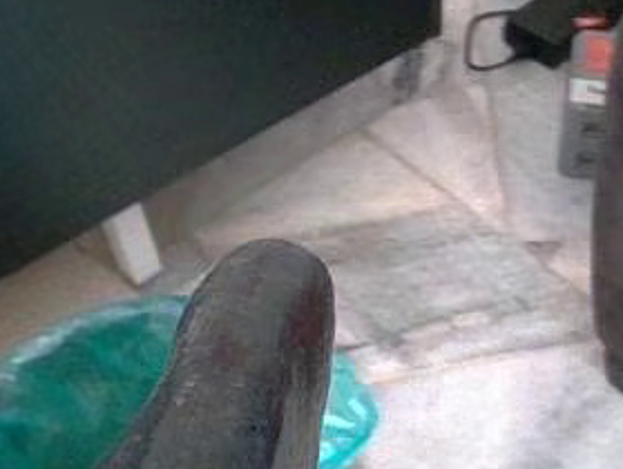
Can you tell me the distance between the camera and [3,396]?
683 mm

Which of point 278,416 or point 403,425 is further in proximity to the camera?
point 403,425

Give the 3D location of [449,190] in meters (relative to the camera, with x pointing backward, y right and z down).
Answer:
(-1.108, 0.174, -0.053)

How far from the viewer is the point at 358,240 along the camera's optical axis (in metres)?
1.069

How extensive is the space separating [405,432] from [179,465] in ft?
2.816

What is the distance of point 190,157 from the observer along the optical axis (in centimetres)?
85.1

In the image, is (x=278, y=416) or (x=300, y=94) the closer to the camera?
(x=278, y=416)

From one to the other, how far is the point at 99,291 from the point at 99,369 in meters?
0.310

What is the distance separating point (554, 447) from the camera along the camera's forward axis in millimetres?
865

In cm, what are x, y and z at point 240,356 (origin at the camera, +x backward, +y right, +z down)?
(-7.8, -0.6, 1.1)

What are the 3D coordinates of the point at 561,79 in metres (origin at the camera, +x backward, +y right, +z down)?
(-1.226, 0.350, -0.216)

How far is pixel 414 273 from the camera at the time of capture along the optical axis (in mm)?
1027

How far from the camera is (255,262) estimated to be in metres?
0.099

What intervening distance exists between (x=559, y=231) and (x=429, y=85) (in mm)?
308

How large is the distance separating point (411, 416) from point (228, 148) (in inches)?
12.80

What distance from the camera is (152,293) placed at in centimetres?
104.4

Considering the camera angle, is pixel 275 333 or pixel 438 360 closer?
pixel 275 333

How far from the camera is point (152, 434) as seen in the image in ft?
0.224

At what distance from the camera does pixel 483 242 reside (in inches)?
41.30

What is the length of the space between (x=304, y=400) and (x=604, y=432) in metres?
0.860

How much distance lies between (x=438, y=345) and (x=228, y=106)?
33.9 cm
